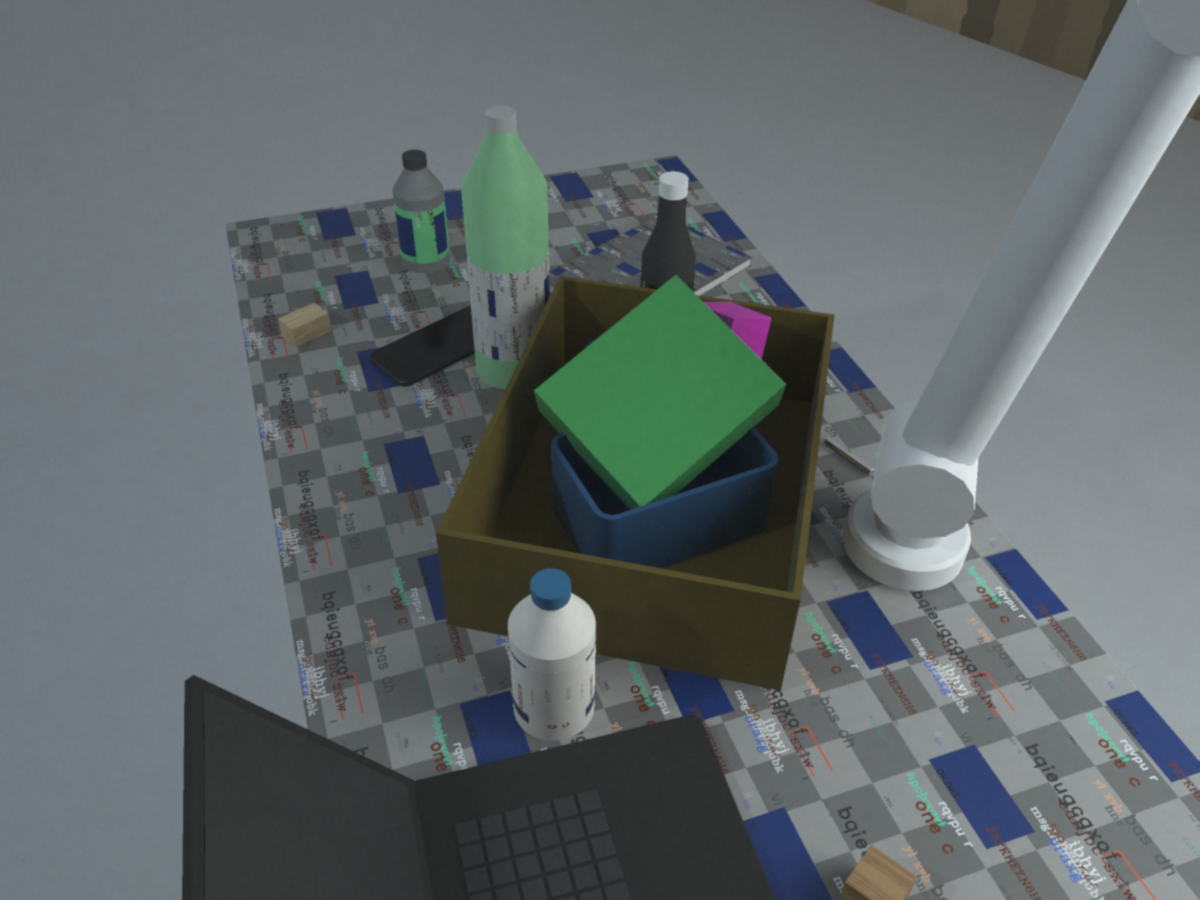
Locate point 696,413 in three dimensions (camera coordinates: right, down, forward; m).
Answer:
(0.089, -0.034, 0.965)

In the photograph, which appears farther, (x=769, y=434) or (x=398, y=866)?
(x=769, y=434)

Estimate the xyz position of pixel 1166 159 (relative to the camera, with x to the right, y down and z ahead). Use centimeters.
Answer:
(178.2, -91.4, 330.2)

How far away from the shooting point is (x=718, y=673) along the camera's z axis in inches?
35.52

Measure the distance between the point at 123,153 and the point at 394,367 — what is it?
251.4 cm

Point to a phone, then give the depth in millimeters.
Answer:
(427, 349), 1239 millimeters

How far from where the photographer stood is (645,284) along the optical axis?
3.811 ft

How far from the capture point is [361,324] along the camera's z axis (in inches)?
50.73

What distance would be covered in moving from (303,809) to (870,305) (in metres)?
2.26

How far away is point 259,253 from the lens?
1.41m

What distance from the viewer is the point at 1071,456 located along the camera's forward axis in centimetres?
226.0

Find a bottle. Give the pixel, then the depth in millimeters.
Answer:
(552, 658), 786 millimeters

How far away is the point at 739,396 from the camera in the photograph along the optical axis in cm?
96.9

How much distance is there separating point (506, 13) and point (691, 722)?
386.9cm

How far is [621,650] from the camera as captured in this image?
91.2 cm

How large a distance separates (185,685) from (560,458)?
410mm

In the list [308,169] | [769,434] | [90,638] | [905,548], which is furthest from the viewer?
[308,169]

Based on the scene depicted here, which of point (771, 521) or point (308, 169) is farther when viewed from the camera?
point (308, 169)

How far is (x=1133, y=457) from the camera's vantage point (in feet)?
7.42
